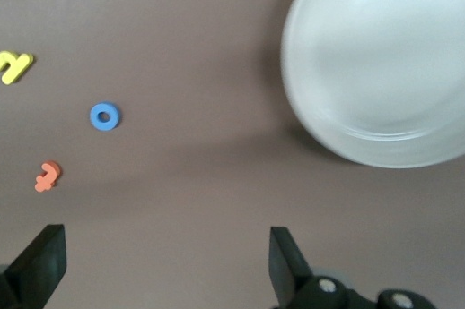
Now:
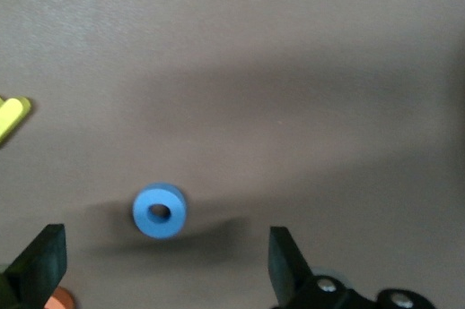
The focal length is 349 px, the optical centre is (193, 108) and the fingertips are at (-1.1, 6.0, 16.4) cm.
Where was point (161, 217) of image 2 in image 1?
[104, 119]
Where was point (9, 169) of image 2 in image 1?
[22, 93]
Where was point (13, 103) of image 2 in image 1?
[24, 57]
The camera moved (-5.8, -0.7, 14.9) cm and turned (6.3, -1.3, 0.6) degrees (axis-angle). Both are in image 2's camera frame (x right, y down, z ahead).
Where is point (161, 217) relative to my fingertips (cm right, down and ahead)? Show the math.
In image 1: (104, 119)
Lens distortion: small
Without the rotation = (104, 119) rotated by (-6.3, 1.3, -0.6) degrees = (112, 158)
Disparity in y = 158 - 217 = -59 px
Pixels from centre = 158 - 108 = 50 px
Depth = (focal length × move down - pixels from centre × move ahead) / disparity = (349 × (-0.7) - 50 × 14.9) / (-59) = (-244.3 - 745) / (-59) = -989.3 / (-59) = 16.8 cm
Right of the camera = (x - centre x) × depth / focal length = (161 - 193) × 16.8 / 349 = -1.5 cm
Down from the camera = (y - centre y) × depth / focal length = (217 - 108) × 16.8 / 349 = 5.2 cm
From the fingertips = (right, down, depth) - fingertips = (-1.5, 5.2, 16.8) - (-1.1, 6.0, 16.4) = (-0.4, -0.8, 0.4) cm
Between the fingers? maybe
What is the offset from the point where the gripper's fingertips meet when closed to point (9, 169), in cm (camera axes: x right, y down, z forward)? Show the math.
In image 1: (22, 93)
Lens distortion: small
Without the rotation = (22, 93) rotated by (-6.3, 1.3, -0.6) degrees = (32, 133)
Disparity in y = 133 - 169 = -36 px
Pixels from centre = 133 - 108 = 25 px
Depth = (focal length × move down - pixels from centre × move ahead) / disparity = (349 × (-0.7) - 25 × 14.9) / (-36) = (-244.3 - 372.5) / (-36) = -616.8 / (-36) = 17.1 cm
Right of the camera = (x - centre x) × depth / focal length = (9 - 193) × 17.1 / 349 = -9.0 cm
Down from the camera = (y - centre y) × depth / focal length = (169 - 108) × 17.1 / 349 = 3.0 cm
From the fingertips = (right, down, depth) - fingertips = (-9.0, 3.0, 17.1) - (-1.1, 6.0, 16.4) = (-7.9, -3.0, 0.7) cm
Between the fingers? no
